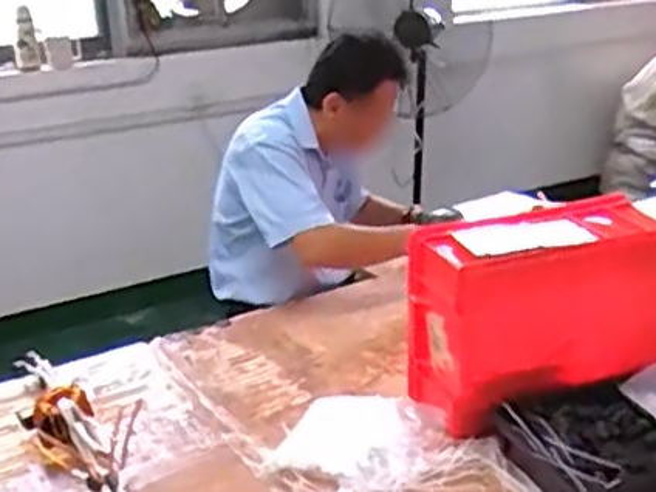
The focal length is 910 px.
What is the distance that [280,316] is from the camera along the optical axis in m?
1.832

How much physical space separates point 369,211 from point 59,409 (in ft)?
3.557

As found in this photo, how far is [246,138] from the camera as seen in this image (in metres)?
1.869

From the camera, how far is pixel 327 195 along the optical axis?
79.56 inches

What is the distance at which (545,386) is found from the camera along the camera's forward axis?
1.343 metres

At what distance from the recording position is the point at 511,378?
131.6 cm

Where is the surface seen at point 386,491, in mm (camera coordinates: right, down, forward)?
(79, 334, 1234)

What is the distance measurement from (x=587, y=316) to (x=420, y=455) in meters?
0.329

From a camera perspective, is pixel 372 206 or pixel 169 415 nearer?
pixel 169 415

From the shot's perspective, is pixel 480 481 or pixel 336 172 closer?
pixel 480 481

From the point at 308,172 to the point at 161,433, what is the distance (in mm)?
664

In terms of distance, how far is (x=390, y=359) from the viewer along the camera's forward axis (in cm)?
161.7

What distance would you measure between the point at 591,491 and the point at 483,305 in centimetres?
29.4

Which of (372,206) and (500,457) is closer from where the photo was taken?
(500,457)

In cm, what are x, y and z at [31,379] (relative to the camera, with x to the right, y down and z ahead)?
(-51.5, 23.3, 159.3)

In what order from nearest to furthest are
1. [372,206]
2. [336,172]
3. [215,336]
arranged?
1. [215,336]
2. [336,172]
3. [372,206]

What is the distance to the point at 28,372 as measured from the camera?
1.610 m

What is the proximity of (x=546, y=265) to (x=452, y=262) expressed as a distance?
147mm

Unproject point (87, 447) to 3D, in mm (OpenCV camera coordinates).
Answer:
(-347, 291, 1318)

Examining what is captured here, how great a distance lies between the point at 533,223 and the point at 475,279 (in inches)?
7.79

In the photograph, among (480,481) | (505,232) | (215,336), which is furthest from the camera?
(215,336)

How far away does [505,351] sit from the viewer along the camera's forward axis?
135.0 cm

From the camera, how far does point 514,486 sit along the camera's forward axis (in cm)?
124.8
